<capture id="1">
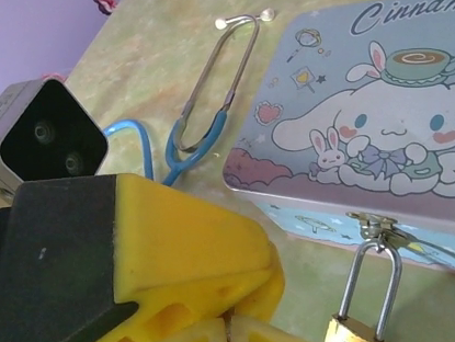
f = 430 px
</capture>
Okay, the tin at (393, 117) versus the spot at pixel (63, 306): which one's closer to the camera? The spot at pixel (63, 306) sits closer.
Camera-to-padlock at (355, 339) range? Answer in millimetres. Estimated at 211 millimeters.
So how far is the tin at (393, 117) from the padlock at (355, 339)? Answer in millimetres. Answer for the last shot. Roughly 109 millimeters in a straight line.
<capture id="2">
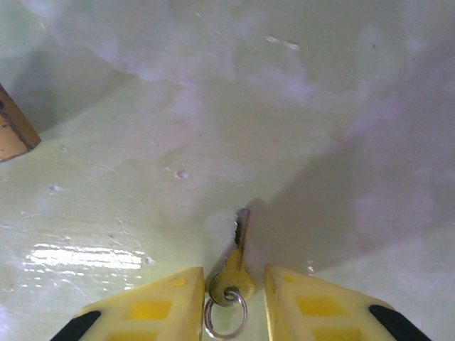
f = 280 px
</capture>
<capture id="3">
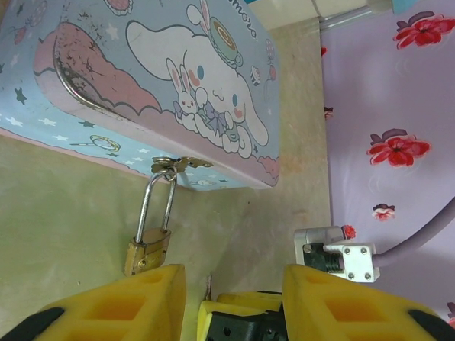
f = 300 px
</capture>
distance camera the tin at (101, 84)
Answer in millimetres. Depth: 109 millimeters.
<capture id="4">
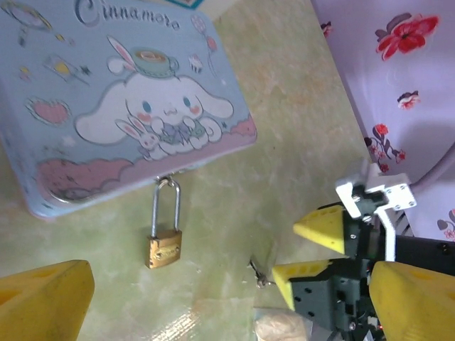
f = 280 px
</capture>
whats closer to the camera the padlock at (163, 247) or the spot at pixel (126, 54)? The spot at pixel (126, 54) is in front.
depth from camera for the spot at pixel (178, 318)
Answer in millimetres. It's 235 millimeters away.
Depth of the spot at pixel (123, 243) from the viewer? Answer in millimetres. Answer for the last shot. Maybe 222 millimeters.
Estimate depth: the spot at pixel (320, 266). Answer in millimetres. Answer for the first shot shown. Maybe 263 millimeters.
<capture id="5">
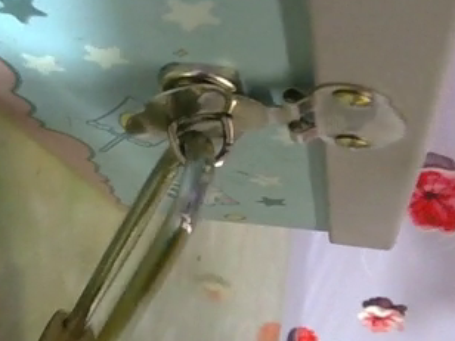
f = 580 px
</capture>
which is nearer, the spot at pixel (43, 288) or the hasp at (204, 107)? Going with the hasp at (204, 107).
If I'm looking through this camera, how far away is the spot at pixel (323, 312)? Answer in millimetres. Roughly 650 millimeters from the viewpoint.
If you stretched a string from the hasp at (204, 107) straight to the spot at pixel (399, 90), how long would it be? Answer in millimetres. Just about 26 millimeters.
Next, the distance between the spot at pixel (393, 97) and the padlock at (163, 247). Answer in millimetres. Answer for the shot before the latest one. Around 649 millimeters.
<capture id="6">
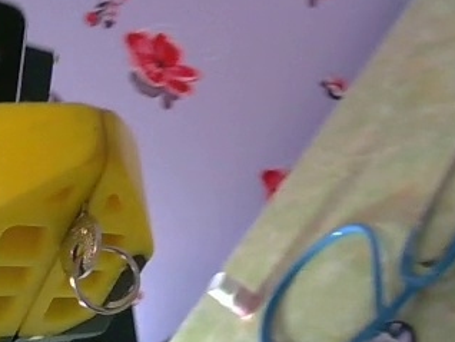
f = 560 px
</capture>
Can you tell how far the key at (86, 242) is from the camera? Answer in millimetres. Approximately 121 millimeters.
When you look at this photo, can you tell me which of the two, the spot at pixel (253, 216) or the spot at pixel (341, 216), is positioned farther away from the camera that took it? That's the spot at pixel (253, 216).
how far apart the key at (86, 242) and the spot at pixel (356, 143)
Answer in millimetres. Roughly 567 millimeters in a straight line.
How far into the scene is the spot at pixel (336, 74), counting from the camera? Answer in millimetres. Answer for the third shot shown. About 751 millimeters.
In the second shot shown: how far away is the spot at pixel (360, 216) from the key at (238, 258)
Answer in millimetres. Around 45 millimeters, point to point.
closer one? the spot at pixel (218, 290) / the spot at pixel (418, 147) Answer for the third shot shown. Looks like the spot at pixel (218, 290).
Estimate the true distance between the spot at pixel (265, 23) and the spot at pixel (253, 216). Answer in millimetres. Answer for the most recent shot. It comes to 287 millimeters.
